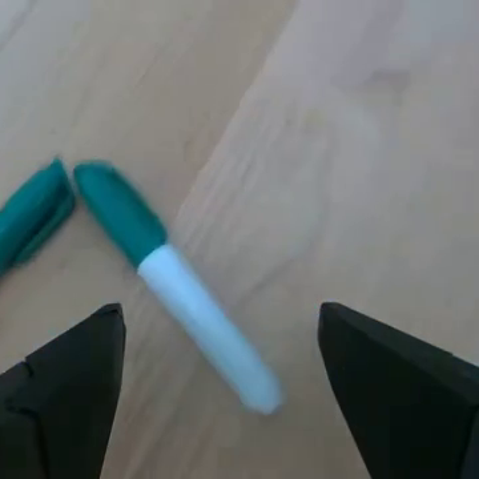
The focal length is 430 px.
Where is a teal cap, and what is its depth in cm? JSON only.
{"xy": [35, 212], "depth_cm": 13.3}
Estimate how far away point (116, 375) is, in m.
0.096
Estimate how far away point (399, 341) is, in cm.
8.1
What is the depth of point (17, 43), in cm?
17.1
